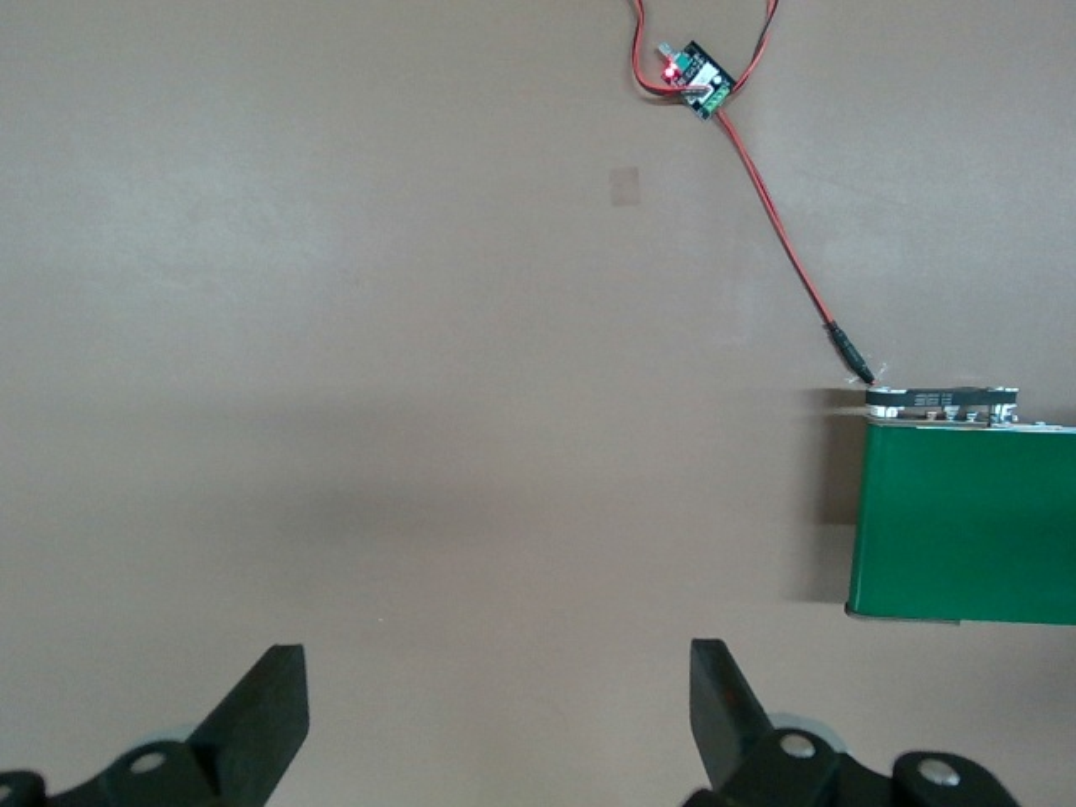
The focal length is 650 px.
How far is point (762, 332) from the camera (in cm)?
53.4
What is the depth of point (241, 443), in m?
0.578
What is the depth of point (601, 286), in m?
0.538
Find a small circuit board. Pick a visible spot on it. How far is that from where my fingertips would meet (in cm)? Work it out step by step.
Where the fingertips would meet: at (502, 657), depth: about 16.4 cm
Small circuit board: at (690, 68), depth: about 49.8 cm
Forward = object depth - fingertip depth = 49.8 - 16.4 = 33.4 cm
Right of the fingertips: about 12.3 cm
Down from the fingertips: about -32.6 cm
Total distance = sqrt(forward^2 + right^2 + down^2) = sqrt(33.4^2 + 12.3^2 + (-32.6)^2) = 48.3 cm
